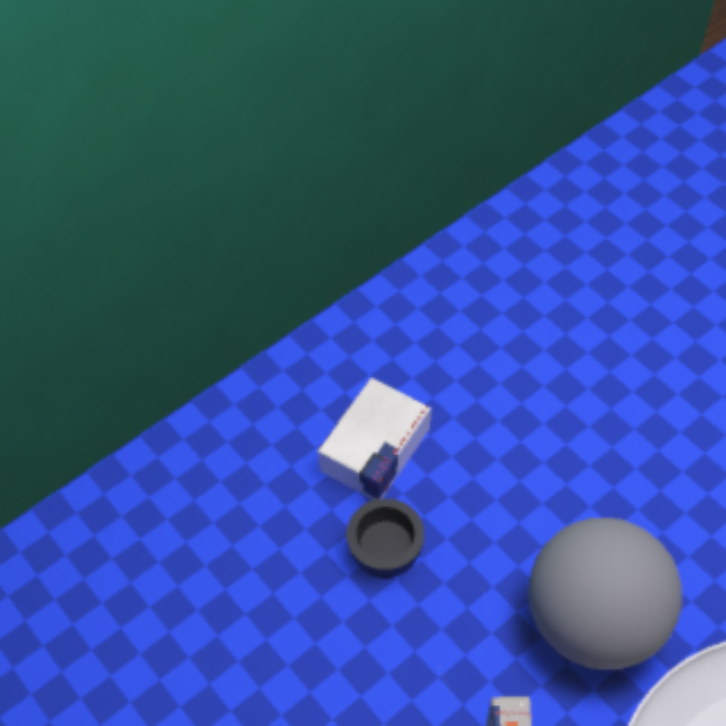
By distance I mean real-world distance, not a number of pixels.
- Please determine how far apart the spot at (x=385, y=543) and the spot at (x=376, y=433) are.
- about 6 cm
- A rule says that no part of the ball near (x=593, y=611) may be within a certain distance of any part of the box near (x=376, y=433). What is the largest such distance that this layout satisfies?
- about 9 cm
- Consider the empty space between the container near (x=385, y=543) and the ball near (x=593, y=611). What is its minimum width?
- about 5 cm
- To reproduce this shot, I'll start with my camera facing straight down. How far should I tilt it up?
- about 34°
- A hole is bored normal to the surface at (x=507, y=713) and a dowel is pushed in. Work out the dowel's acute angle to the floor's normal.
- about 0°
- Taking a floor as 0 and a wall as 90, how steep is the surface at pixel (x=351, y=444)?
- about 0°
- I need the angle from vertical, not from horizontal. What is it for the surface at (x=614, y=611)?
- about 53°
